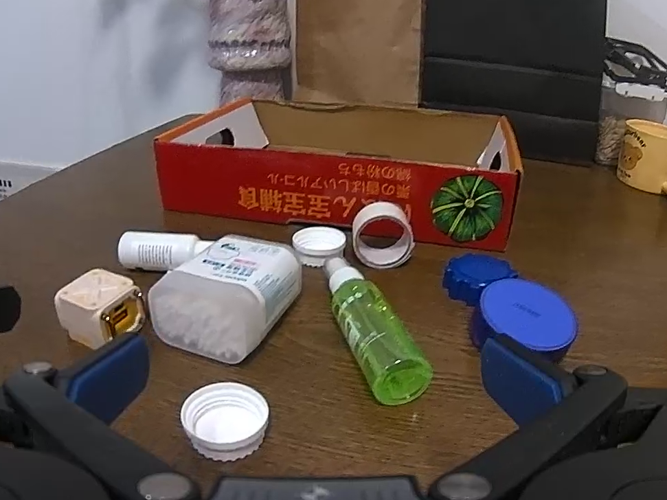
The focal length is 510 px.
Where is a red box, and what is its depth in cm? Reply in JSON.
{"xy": [275, 163], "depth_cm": 43.7}
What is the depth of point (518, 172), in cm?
38.7
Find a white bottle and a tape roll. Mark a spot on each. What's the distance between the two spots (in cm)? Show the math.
White bottle: pixel (213, 305), depth ≈ 28.2 cm
Tape roll: pixel (382, 259), depth ≈ 39.3 cm
Difference across the image ≈ 11.0 cm
Depth difference = 39.3 - 28.2 = 11.1 cm
Distance = √(difference across the image² + depth difference²) = √(11.0² + 11.1²) = 15.6 cm
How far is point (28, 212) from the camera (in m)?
0.494
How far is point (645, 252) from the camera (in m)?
0.413
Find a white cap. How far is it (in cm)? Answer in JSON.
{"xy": [225, 417], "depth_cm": 23.0}
